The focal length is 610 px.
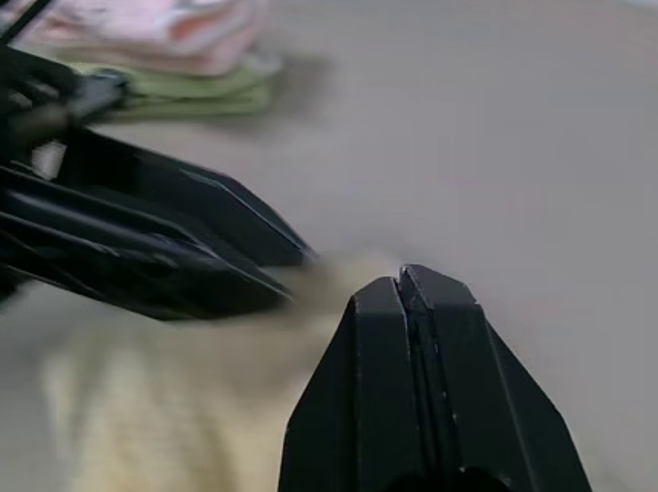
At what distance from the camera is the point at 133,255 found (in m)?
0.125

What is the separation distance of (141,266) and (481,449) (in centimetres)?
8.7

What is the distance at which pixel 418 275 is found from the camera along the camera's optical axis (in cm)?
8.9

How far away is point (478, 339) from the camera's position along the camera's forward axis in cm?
7.2

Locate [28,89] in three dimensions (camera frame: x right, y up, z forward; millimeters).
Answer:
(-72, 38, 146)

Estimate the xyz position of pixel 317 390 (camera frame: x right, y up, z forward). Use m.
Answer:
(-0.001, -0.017, 0.069)

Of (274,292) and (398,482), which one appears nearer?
(398,482)

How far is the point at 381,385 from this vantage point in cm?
6.6

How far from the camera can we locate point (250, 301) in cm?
13.0

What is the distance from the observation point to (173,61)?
0.394 m

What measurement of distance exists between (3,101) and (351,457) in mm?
120

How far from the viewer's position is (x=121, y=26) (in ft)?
1.278

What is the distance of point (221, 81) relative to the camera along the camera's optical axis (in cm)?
42.2

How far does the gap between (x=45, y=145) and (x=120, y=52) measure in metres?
0.268

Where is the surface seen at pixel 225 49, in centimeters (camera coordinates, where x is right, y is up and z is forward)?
(-7.0, 13.4, 41.5)

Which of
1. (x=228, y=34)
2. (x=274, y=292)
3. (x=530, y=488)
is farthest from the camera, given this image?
(x=228, y=34)

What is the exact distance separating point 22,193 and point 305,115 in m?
0.325

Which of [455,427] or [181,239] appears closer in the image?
[455,427]

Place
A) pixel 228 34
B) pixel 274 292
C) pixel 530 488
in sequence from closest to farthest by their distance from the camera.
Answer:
1. pixel 530 488
2. pixel 274 292
3. pixel 228 34

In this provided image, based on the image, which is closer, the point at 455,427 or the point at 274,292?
the point at 455,427

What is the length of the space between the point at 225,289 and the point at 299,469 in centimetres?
7.2

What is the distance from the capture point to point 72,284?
13.3 centimetres
